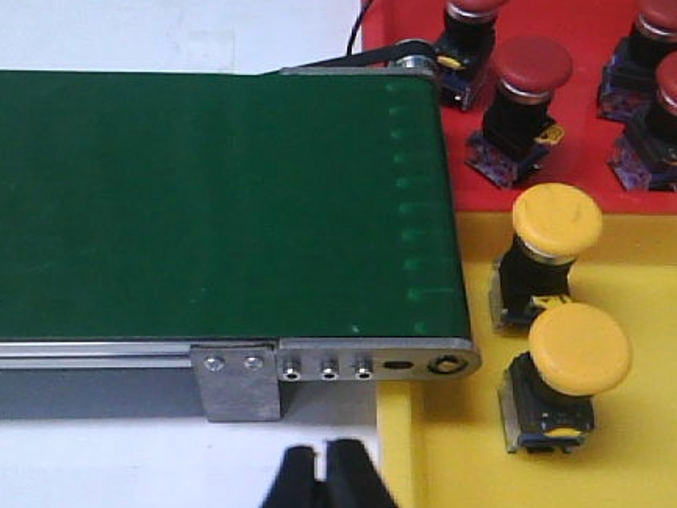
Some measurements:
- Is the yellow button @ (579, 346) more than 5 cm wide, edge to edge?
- no
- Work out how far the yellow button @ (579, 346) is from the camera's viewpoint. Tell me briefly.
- From the viewpoint of this photo, the yellow button @ (579, 346) is 28.8 cm away.
